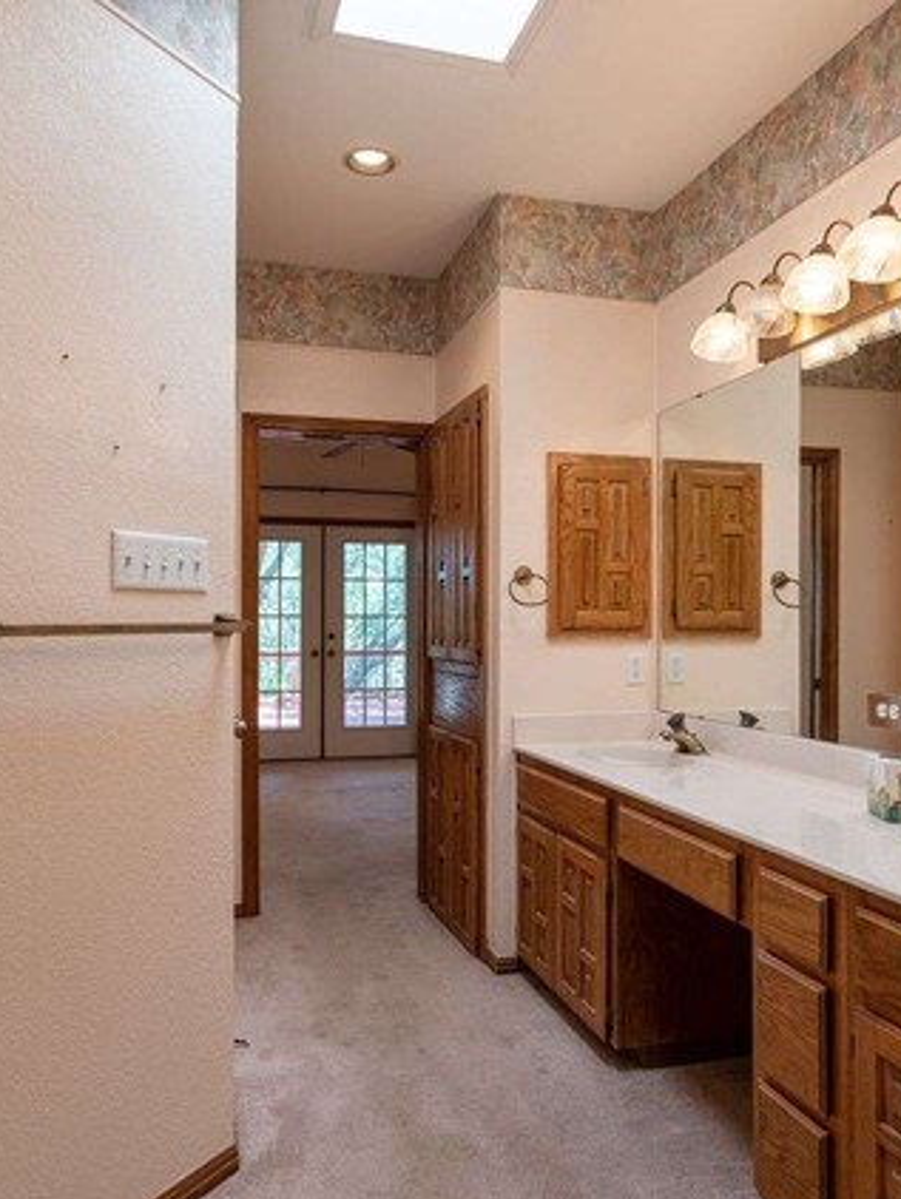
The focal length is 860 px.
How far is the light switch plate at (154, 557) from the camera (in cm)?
167.8
